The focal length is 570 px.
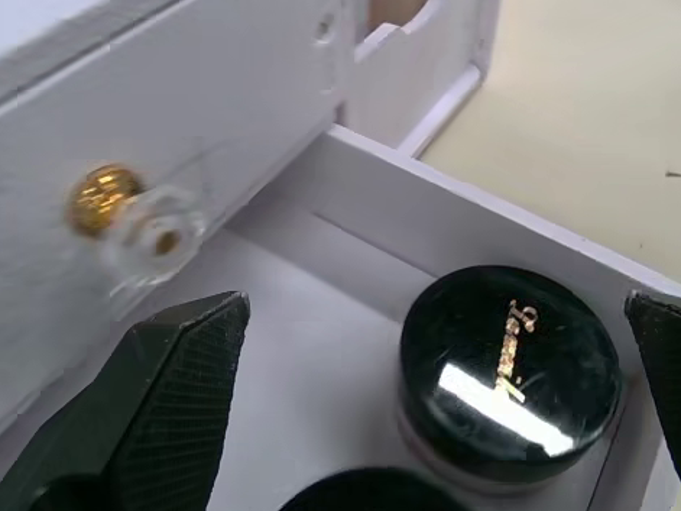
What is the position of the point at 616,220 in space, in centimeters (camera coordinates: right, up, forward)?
(10.4, 1.3, 20.7)

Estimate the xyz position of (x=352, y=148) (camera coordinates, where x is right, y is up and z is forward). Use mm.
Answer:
(3, 30, 160)

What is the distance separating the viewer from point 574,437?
0.389ft

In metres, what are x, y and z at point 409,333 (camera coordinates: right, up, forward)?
(0.017, -0.019, 0.137)

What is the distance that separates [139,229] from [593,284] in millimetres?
106

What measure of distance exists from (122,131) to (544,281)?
0.103 metres

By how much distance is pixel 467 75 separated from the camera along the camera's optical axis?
243mm

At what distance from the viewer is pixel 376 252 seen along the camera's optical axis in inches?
7.56

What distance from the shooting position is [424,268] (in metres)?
0.176

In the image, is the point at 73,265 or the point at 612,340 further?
the point at 612,340

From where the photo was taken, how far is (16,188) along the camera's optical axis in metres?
0.084

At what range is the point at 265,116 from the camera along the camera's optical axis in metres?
0.123

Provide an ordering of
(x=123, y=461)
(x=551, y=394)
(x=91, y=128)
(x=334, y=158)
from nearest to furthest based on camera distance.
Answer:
1. (x=123, y=461)
2. (x=91, y=128)
3. (x=551, y=394)
4. (x=334, y=158)

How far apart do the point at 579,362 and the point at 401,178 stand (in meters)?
0.066

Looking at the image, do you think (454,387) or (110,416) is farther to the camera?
(454,387)

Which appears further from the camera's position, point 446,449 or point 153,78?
point 446,449

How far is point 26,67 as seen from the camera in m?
0.082

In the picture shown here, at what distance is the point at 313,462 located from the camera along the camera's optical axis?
0.154m

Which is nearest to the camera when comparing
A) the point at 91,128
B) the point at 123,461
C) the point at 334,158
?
the point at 123,461

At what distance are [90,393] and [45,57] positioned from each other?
48 millimetres

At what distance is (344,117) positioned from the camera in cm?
15.9

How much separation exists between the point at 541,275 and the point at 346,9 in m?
0.081

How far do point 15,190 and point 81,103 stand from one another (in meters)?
0.016
